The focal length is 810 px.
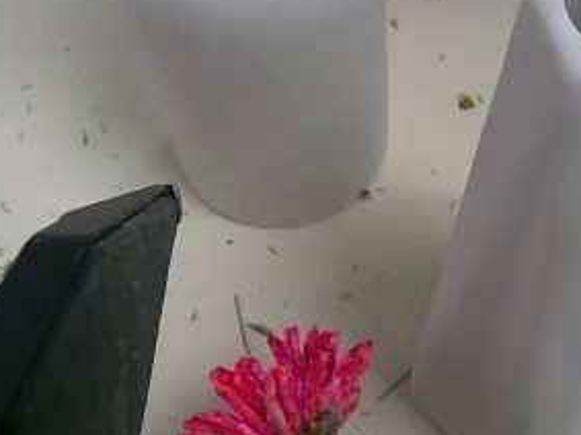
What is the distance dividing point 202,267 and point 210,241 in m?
0.010

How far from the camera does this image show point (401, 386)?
241 mm

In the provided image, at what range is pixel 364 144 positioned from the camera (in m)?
0.266

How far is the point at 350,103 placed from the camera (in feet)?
0.803

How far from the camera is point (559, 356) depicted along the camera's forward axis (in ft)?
0.530

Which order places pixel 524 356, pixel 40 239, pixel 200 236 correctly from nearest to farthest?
pixel 40 239
pixel 524 356
pixel 200 236

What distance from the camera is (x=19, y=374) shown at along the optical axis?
0.066m

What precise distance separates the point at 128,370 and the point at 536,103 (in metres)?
0.078

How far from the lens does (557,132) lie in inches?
4.97

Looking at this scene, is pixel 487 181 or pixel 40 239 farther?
pixel 487 181

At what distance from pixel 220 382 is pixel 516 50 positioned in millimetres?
97

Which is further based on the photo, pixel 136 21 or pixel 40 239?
pixel 136 21

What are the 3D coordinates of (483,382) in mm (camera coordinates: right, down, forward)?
(45, 38, 186)

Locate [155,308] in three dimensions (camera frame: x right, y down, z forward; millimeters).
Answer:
(-16, 11, 99)

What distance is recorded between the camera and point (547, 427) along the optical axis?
0.181 m

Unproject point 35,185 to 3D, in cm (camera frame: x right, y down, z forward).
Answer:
(-9.1, -1.2, 30.1)

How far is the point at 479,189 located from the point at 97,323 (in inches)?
3.81

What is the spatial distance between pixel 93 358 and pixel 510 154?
89 millimetres

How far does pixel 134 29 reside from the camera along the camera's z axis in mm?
225

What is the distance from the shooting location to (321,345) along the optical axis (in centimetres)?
18.9

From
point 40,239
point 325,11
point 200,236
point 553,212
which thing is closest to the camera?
point 40,239

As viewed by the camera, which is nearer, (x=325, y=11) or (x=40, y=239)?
(x=40, y=239)

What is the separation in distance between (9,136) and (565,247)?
237mm
